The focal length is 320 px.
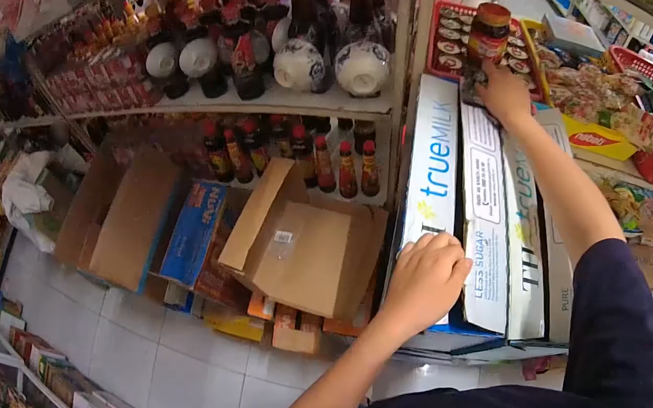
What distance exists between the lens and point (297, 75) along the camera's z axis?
1.913ft

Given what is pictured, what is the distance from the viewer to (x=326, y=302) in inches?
31.32

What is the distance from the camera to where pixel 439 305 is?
0.280 metres

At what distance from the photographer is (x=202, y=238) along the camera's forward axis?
2.489ft

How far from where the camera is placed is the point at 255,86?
2.241ft

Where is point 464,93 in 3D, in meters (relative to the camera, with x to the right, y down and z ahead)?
(0.207, -0.174, 0.442)

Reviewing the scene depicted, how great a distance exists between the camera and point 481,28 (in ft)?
1.633

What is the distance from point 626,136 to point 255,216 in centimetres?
83.7

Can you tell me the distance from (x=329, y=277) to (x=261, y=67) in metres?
0.542

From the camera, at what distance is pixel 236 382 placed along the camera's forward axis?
1193 millimetres

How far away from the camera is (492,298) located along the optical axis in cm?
30.4

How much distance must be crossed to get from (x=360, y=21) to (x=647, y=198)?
1196 millimetres

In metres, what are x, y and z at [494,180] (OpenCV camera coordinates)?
(0.218, -0.032, 0.377)

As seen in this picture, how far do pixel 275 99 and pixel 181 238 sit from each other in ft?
1.374

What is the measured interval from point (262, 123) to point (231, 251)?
1.742 feet

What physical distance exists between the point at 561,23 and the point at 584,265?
28.64 inches

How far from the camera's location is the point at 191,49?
58.6cm

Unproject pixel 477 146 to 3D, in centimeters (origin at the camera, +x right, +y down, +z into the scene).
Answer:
(20.2, -8.1, 39.8)
